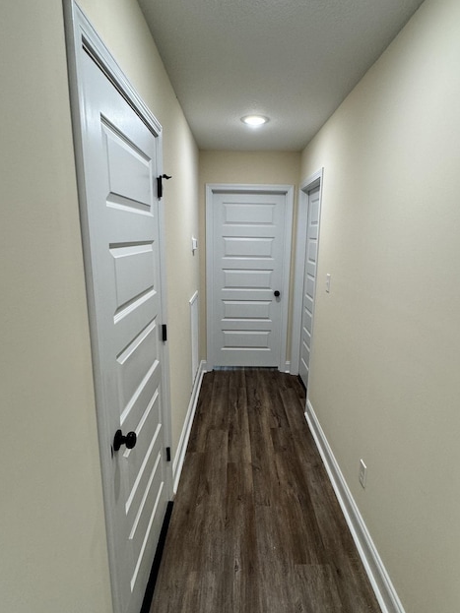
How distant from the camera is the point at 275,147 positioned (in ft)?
10.5

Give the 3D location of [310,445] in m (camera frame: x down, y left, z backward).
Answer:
(1.09, -0.64, -2.50)

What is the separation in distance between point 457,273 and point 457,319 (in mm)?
144

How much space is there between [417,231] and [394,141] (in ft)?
1.60

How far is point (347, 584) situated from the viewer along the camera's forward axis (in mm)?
1459

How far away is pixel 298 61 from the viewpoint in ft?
5.29

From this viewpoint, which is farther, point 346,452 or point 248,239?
point 248,239

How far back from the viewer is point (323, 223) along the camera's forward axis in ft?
8.21

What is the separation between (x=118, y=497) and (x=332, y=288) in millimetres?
1802

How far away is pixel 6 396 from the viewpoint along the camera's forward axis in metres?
0.56

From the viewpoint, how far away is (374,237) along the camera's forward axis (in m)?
1.60

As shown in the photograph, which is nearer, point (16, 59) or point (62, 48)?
point (16, 59)

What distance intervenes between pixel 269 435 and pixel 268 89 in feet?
8.02

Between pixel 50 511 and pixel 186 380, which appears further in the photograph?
pixel 186 380

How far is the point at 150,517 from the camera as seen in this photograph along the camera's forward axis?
149 cm

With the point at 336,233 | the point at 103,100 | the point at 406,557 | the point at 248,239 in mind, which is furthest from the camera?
the point at 248,239

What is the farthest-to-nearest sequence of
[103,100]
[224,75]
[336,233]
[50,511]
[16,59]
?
[336,233] > [224,75] > [103,100] > [50,511] > [16,59]

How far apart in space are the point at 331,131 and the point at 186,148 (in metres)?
1.09

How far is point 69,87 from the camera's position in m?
0.77

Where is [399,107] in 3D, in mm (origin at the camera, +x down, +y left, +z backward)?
(-856, -732, -1370)

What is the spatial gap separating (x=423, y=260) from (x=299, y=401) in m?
2.28

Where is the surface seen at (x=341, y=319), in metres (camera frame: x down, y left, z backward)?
(0.08, -0.73, -2.08)

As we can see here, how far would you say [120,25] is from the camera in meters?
1.07
